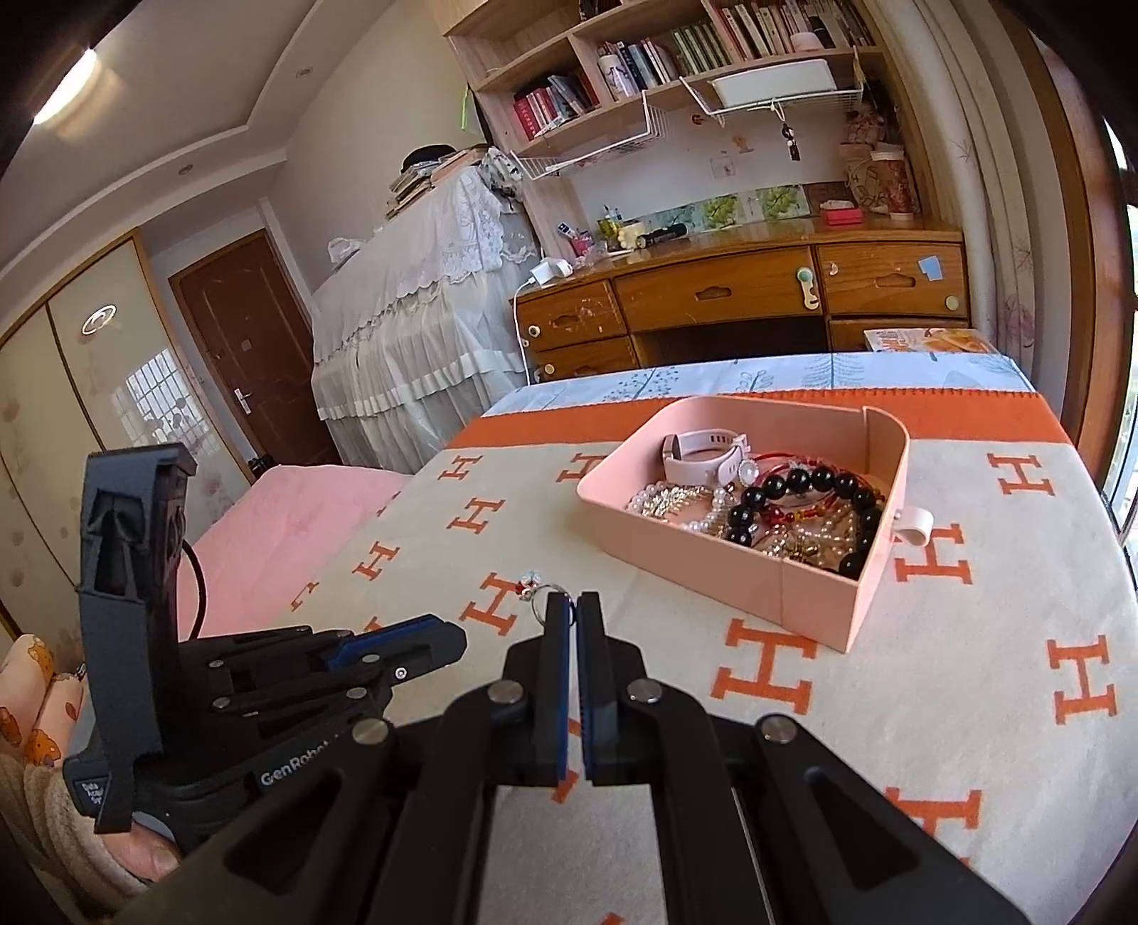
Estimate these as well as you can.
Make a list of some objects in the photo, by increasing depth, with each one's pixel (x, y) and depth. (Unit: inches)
pink storage box: [827, 608]; 6.0 in
pink smartwatch: [719, 469]; 10.3 in
red box: [833, 217]; 27.8 in
wooden desk: [803, 285]; 29.1 in
white wire basket: [656, 120]; 36.5 in
white lace cover: [456, 231]; 47.5 in
brown wooden door: [241, 309]; 93.0 in

